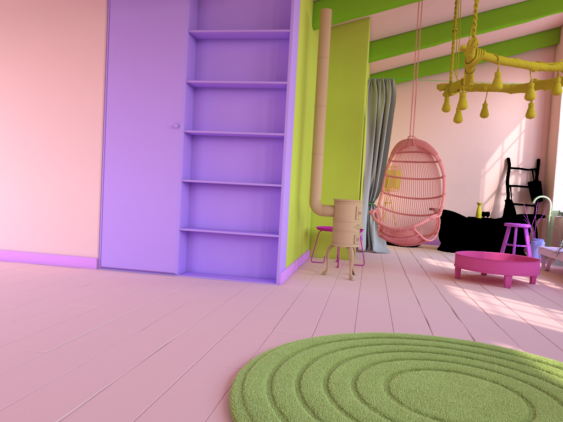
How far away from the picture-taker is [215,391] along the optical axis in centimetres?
209

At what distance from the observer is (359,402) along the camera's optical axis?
193 centimetres

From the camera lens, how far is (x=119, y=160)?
4.76m

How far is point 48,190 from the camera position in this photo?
194 inches

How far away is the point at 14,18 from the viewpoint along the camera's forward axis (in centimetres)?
493

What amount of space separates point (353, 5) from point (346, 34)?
978 mm

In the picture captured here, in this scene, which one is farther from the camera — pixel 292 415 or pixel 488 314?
pixel 488 314

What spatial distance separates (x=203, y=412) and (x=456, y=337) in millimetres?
1887

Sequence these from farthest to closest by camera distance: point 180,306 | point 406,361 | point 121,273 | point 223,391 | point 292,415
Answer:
point 121,273
point 180,306
point 406,361
point 223,391
point 292,415

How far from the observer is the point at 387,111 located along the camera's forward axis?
25.3 ft

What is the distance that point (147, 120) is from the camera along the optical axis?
15.4ft

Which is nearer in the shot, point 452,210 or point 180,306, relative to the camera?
point 180,306

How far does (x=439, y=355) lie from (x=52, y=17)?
472cm

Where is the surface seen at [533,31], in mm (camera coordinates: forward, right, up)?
(8714, 4496, 3319)

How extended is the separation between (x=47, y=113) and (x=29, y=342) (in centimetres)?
306

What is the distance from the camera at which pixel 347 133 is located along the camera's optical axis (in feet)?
21.4

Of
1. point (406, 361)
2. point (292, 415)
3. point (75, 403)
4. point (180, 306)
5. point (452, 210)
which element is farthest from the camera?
point (452, 210)

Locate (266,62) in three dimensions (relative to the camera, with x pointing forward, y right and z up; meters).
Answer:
(4.72, -0.15, 1.49)

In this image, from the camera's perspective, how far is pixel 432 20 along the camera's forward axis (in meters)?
7.05

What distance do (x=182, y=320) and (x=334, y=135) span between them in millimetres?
4070

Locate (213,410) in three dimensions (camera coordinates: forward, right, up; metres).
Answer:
(1.91, -0.27, -0.76)

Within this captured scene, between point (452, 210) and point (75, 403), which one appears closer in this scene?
point (75, 403)

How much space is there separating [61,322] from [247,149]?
2.46m
